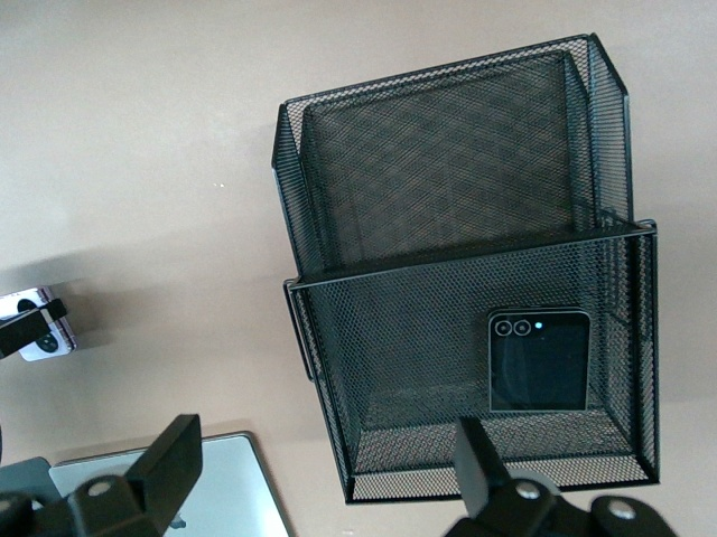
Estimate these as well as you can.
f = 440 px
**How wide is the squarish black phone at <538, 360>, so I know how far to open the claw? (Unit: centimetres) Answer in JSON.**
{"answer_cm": 7.1}

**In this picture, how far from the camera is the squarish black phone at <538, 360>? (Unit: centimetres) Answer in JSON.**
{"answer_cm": 31.9}

